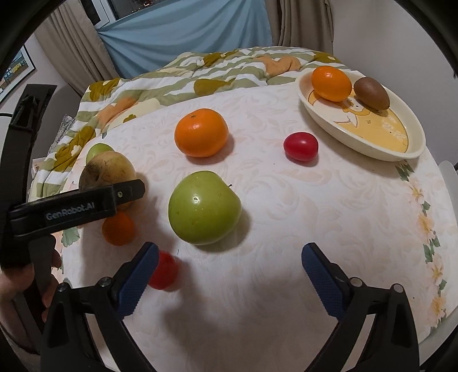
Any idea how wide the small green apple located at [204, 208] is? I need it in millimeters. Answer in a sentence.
It measures about 50 mm.
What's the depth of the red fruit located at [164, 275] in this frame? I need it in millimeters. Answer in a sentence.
It's 118 mm away.
